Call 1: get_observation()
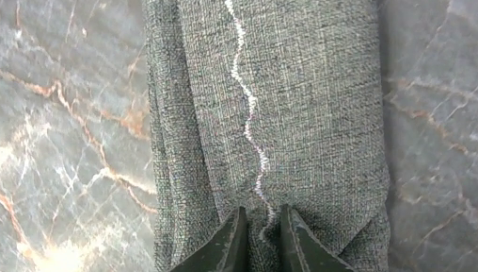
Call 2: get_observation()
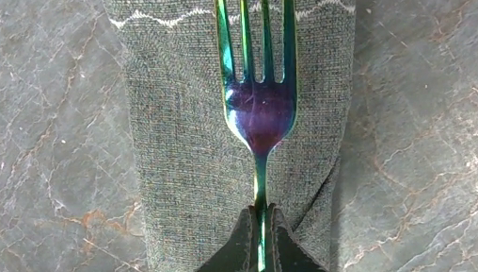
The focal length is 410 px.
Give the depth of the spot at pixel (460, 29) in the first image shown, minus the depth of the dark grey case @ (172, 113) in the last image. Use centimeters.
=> -3.8 centimeters
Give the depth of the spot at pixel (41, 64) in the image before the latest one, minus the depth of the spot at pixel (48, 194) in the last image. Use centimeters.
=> -3.6 centimeters
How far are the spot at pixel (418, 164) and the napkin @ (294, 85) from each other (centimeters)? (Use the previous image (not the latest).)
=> approx. 5.3 centimeters
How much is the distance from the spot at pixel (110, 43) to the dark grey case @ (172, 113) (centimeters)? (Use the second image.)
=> approx. 5.8 centimeters
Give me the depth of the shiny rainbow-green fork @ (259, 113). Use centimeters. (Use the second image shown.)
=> approx. 13.3 centimeters
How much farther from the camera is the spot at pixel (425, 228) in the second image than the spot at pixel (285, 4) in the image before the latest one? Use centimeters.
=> 2.5 centimeters
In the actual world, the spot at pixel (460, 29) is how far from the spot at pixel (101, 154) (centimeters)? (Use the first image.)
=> approx. 15.7 centimeters
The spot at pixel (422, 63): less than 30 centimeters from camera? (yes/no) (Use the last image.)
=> yes
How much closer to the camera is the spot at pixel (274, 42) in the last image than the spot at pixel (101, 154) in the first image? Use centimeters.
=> 5.0 centimeters
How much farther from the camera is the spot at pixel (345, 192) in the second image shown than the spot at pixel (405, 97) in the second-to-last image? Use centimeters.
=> 3.3 centimeters
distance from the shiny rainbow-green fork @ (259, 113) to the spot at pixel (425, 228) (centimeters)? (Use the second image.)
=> approx. 9.4 centimeters
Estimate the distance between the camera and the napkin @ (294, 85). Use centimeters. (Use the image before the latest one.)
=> approx. 14.3 centimeters
